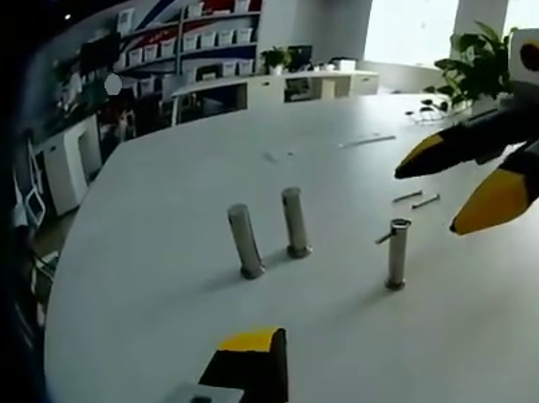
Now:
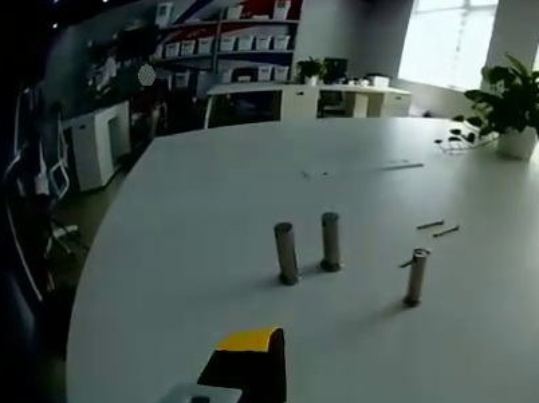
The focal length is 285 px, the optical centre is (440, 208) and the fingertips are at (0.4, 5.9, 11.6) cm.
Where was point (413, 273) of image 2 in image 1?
[393, 250]
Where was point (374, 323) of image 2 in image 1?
[356, 311]
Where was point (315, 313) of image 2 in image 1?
[288, 307]
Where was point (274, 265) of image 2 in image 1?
[234, 258]
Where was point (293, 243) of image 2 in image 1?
[251, 229]
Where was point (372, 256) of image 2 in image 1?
[344, 236]
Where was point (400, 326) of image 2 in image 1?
[384, 312]
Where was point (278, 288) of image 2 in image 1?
[240, 283]
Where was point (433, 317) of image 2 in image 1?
[422, 299]
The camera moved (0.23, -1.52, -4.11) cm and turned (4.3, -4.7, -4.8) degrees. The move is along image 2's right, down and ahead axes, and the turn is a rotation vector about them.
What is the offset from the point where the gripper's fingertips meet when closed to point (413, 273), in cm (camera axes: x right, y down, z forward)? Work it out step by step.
Match in image 1: (393, 250)
Lens distortion: small
With the camera's turn undone = (393, 250) rotated by (-4.3, 4.7, 4.8) degrees = (412, 268)
Disparity in y = 268 - 273 = -5 px, too small to triangulate
Depth by eye: about 26.1 cm
Right of the camera = (x - centre x) * depth / focal length = (413 - 440) * 26.1 / 285 = -2.5 cm
Down from the camera = (y - centre y) * depth / focal length = (273 - 208) * 26.1 / 285 = 6.0 cm
Offset = (right, down, depth) - fingertips = (-2.5, 6.0, 26.1) - (0.4, 5.9, 11.6) = (-2.9, 0.1, 14.5) cm
Between the fingers? no
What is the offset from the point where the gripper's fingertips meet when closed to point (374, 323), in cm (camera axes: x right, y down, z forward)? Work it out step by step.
Match in image 1: (356, 311)
Lens distortion: small
With the camera's turn undone = (356, 311) rotated by (-4.3, 4.7, 4.8) degrees = (370, 327)
Disparity in x = 370 - 374 = -4 px, too small to triangulate
Depth by eye: about 24.6 cm
Right of the camera: about -6.1 cm
Down from the camera: about 10.7 cm
Offset = (right, down, depth) - fingertips = (-6.1, 10.7, 24.6) - (0.4, 5.9, 11.6) = (-6.5, 4.8, 13.0) cm
Between the fingers? no
